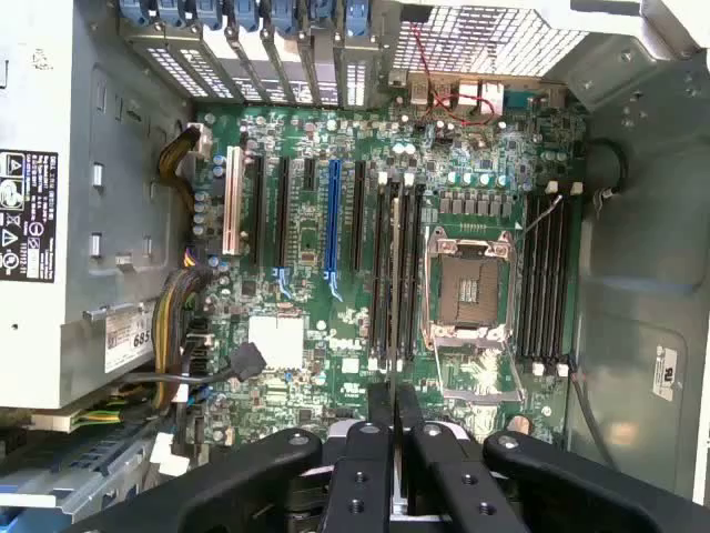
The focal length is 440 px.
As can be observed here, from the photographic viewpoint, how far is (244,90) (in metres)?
0.325

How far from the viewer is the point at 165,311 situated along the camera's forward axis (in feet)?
0.906

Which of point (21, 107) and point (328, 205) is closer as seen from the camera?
point (21, 107)

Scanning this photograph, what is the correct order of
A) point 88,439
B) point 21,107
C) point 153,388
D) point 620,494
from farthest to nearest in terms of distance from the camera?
point 153,388 → point 88,439 → point 21,107 → point 620,494

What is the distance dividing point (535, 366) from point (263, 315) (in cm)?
22.4

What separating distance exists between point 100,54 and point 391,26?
6.34 inches

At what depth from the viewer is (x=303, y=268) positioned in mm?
359

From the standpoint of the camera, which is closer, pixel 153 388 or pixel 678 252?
pixel 678 252

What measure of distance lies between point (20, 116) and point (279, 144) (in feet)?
0.588

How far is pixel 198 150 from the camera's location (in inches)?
12.99

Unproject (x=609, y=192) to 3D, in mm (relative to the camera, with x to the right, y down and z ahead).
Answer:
(193, -60, 328)

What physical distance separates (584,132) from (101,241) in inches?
14.34

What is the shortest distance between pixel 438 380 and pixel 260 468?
11.47 inches

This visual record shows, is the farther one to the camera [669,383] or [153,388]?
[153,388]

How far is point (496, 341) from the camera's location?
0.358 metres

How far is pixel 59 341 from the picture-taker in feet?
0.699

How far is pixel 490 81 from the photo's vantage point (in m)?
0.323

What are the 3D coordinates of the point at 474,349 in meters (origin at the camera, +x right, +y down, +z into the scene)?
(0.100, 0.064, 0.363)

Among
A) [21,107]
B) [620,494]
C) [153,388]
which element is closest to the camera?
[620,494]

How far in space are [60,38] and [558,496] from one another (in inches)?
10.56

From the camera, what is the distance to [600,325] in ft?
1.087

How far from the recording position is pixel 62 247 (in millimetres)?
211

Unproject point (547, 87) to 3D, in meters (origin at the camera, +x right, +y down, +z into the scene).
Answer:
(0.149, -0.142, 0.333)
